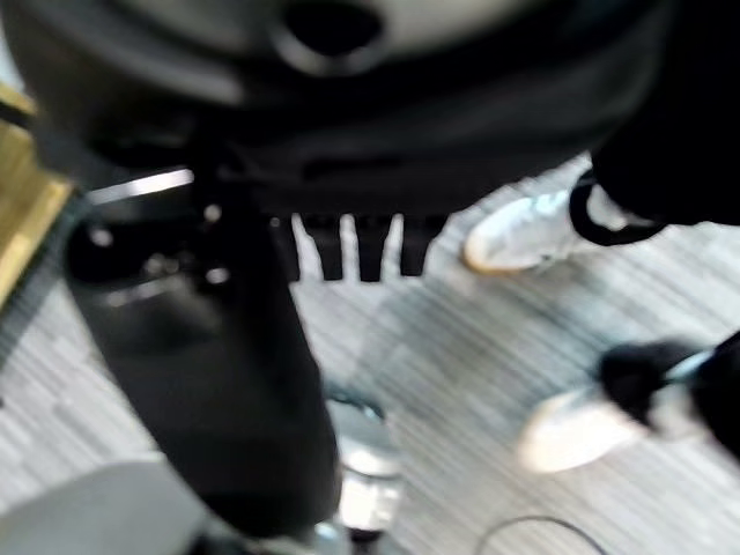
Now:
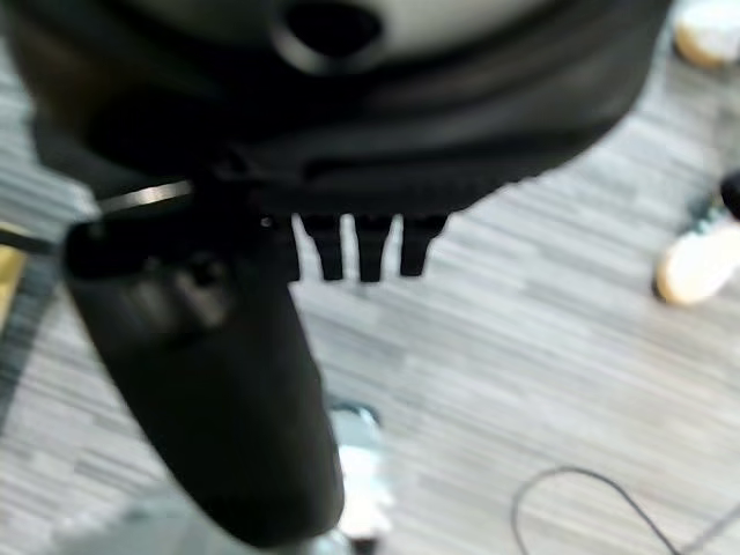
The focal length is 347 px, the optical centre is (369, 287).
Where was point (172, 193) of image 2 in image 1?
moved
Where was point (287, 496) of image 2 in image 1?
on the gripper
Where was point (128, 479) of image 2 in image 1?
hidden
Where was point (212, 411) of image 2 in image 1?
on the gripper
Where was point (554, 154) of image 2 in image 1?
on the gripper
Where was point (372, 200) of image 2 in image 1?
on the gripper
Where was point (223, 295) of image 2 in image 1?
on the gripper
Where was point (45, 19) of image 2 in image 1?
on the gripper
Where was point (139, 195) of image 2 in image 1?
moved
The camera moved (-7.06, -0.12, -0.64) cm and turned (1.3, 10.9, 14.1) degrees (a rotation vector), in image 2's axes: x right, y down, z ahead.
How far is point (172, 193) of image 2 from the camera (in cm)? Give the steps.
In image 1: it moved, so can't triangulate
Estimated depth ≈ 5.6 cm
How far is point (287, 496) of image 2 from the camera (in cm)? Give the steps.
In image 1: it moves with the camera, so can't triangulate
Estimated depth ≈ 7.1 cm
